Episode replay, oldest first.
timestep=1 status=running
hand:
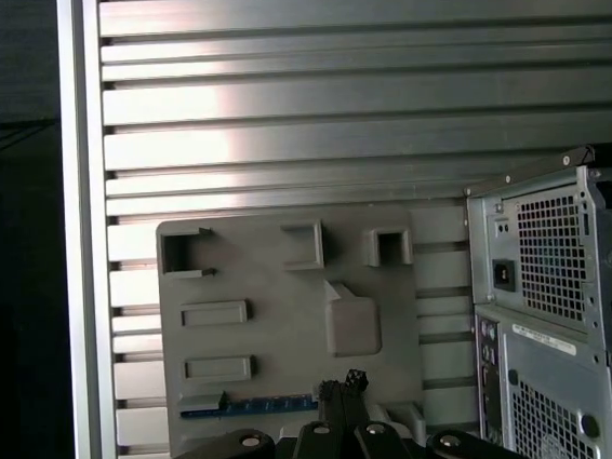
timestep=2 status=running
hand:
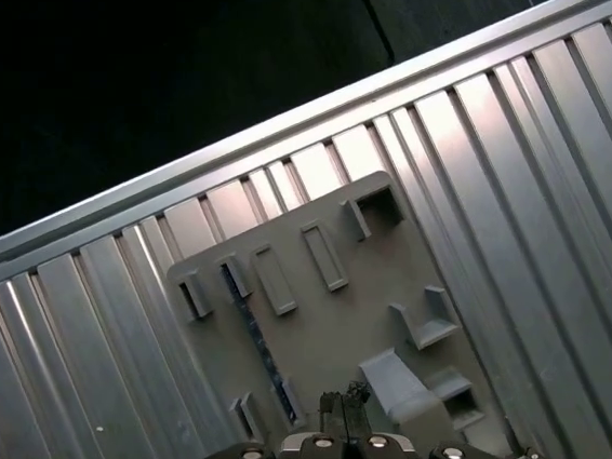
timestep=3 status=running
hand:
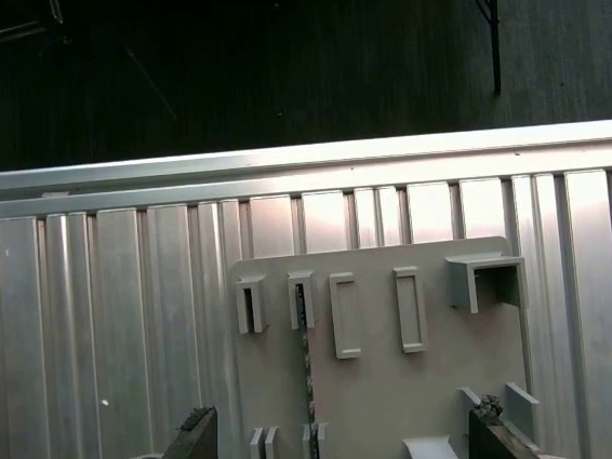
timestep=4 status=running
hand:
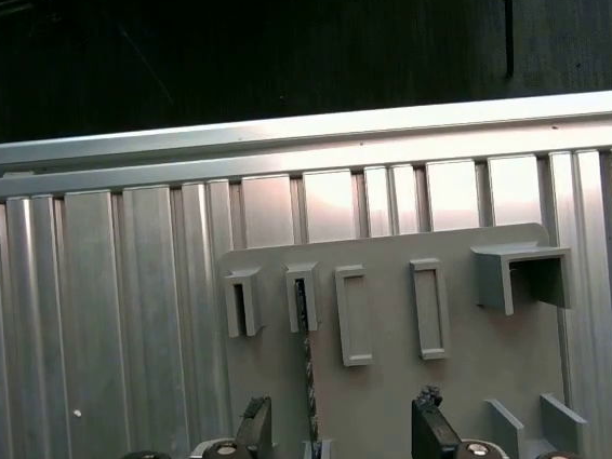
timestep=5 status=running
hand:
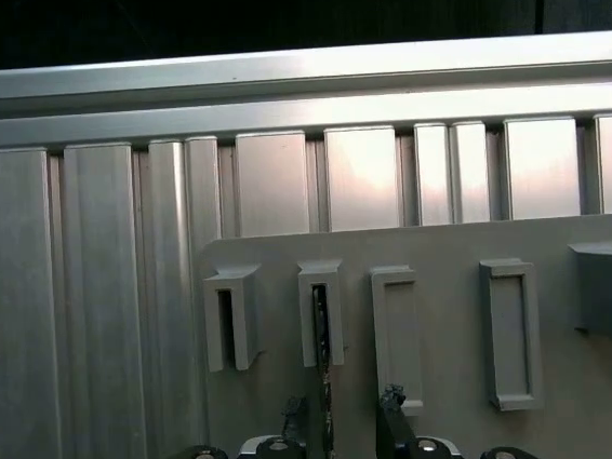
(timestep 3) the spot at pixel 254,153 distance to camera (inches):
12.9
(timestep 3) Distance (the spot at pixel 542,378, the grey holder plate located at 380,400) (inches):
4.8
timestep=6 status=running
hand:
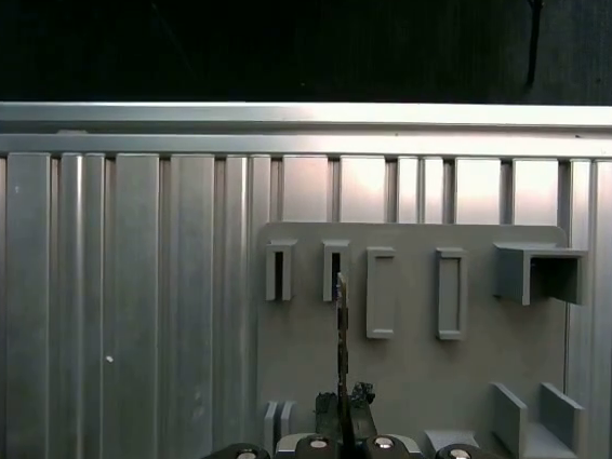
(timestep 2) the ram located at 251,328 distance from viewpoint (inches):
13.5
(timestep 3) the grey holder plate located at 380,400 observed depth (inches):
12.2
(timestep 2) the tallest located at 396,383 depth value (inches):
11.2
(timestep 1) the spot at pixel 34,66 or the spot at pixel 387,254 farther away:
spot at pixel 34,66
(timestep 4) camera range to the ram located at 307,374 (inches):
10.0
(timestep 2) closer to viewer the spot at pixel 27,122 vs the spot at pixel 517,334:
spot at pixel 517,334
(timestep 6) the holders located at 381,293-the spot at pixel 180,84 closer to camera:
holders located at 381,293
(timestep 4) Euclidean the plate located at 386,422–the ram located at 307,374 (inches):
2.5
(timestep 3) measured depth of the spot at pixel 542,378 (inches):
12.3
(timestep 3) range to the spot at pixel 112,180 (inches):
13.0
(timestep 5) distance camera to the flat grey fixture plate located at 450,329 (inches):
7.1
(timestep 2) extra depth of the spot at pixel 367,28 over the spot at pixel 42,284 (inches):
34.4
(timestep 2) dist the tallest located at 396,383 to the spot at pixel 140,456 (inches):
9.1
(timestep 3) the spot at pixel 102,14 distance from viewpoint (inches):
47.3
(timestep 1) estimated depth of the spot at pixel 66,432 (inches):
46.8
